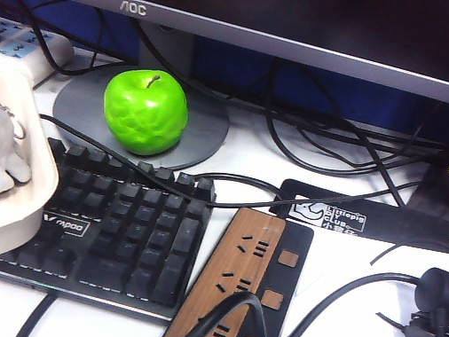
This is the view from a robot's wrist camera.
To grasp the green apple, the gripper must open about eight centimetres.
